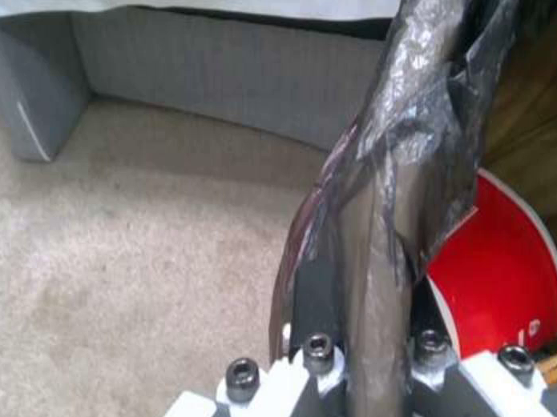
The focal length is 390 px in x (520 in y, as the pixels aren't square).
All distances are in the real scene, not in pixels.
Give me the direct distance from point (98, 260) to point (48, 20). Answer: 11.4 in.
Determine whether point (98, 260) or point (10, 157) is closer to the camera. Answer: Point (98, 260).
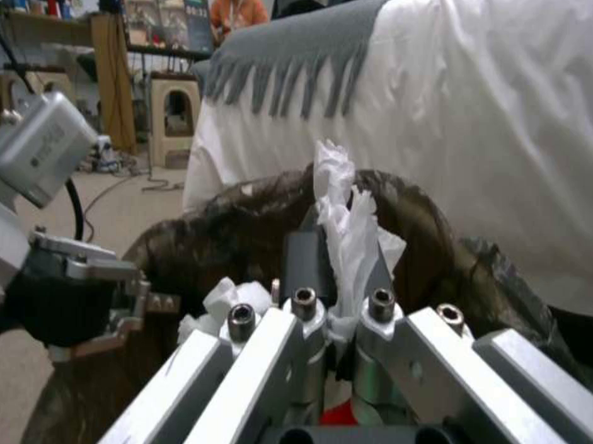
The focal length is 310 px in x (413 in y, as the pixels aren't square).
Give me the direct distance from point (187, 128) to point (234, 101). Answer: 58.4 in.
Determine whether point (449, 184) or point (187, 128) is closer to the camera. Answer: Point (449, 184).
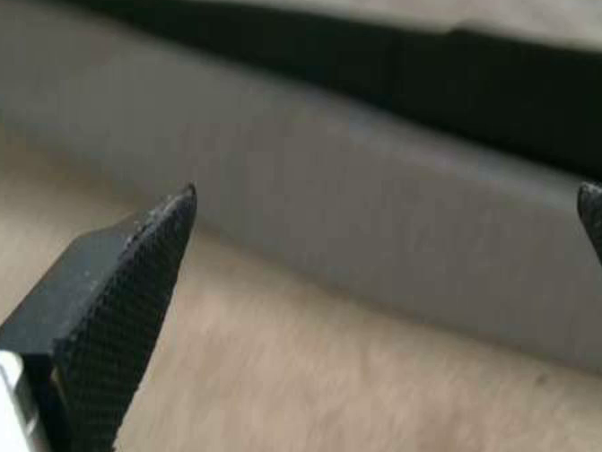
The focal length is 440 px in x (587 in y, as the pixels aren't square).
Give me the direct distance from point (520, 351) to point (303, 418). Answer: 12.5 in.
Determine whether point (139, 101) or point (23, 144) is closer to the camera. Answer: Point (139, 101).
